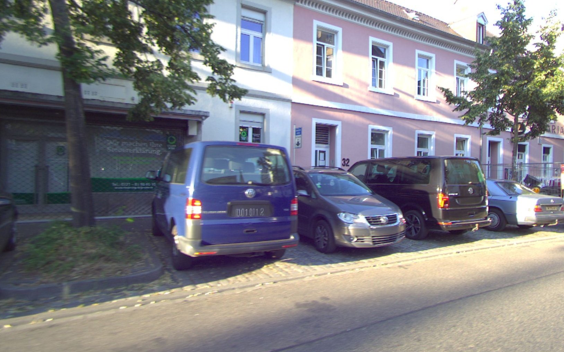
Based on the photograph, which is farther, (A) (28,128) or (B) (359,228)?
(A) (28,128)

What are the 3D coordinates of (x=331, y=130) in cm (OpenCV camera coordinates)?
(213, -190, 1463)

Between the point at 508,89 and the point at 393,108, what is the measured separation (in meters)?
5.14

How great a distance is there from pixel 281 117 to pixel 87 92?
634cm

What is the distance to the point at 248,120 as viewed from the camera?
12810 mm

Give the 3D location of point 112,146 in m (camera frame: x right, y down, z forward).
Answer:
(-5.36, -0.92, 11.20)

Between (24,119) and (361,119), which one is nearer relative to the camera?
(24,119)

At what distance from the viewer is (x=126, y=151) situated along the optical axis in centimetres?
1153

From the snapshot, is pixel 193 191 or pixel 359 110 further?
pixel 359 110

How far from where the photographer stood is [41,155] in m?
10.4

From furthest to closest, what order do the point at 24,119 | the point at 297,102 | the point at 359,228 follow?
the point at 297,102
the point at 24,119
the point at 359,228

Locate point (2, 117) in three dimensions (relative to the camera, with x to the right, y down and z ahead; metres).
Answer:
(-7.73, -1.56, 9.95)

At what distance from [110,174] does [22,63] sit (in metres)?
3.58

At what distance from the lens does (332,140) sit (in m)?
14.6

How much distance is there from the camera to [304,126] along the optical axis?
1365 cm

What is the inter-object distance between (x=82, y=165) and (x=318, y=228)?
4.30 m

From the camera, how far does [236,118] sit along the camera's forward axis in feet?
41.0

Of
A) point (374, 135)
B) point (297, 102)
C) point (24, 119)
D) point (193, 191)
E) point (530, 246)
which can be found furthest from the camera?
point (374, 135)

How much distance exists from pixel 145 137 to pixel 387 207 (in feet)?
28.4

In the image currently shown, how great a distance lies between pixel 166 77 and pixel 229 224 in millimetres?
3434

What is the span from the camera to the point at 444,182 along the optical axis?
741 cm

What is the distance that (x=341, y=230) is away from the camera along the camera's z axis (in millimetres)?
6172

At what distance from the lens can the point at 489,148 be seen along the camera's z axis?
796 inches
